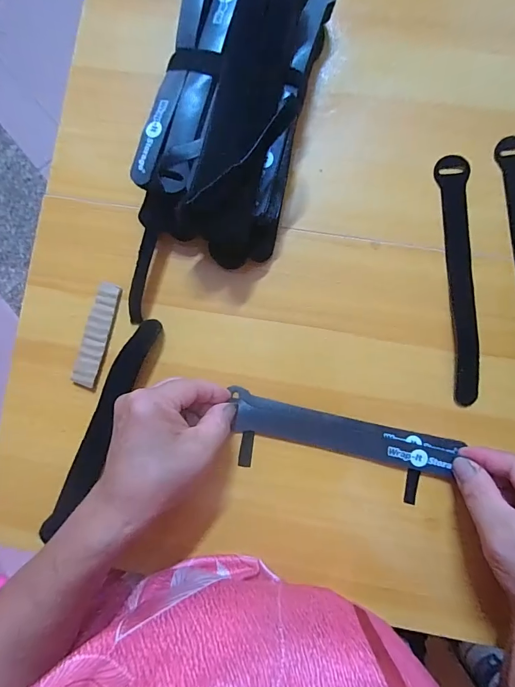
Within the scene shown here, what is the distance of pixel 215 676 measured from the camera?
0.577 feet

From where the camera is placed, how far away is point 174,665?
17.7 centimetres

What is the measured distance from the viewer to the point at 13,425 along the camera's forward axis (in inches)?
12.51

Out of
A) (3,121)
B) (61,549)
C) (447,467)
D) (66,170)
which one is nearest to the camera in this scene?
(61,549)

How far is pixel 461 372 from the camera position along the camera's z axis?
0.295 m

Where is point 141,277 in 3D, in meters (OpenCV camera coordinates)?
(-0.092, -0.053, 0.301)

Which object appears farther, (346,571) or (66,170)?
(66,170)

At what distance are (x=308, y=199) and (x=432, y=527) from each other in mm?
281

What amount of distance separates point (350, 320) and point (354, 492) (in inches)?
5.42

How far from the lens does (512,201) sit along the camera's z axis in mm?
304

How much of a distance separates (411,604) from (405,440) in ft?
0.409

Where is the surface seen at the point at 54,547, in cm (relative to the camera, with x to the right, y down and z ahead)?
(-13.0, 13.0, 24.2)

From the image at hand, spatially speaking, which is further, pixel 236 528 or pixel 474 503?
pixel 236 528

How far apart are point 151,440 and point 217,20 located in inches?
12.37

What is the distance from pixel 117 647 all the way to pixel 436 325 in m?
0.293

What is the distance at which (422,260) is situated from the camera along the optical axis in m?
0.305

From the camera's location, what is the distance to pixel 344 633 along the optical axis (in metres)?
0.214

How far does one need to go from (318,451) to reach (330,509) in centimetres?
4.7

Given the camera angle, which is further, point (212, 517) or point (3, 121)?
point (3, 121)

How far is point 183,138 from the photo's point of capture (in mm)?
284

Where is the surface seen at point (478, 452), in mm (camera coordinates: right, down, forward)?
(162, 80, 278)

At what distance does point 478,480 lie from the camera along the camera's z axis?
0.262m

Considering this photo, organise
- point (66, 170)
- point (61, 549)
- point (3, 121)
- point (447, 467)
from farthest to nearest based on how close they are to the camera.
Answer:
point (3, 121) > point (66, 170) > point (447, 467) > point (61, 549)
